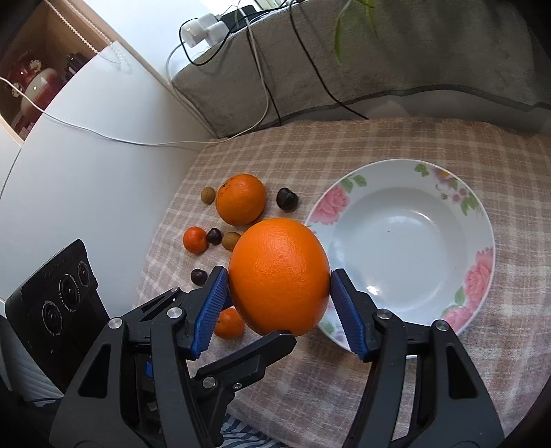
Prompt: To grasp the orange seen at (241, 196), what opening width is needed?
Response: 0.064 m.

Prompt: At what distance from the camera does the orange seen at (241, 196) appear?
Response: 0.260 m.

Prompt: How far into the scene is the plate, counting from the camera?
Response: 0.171 m.

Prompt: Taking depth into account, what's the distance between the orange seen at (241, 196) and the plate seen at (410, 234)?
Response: 0.195 m.

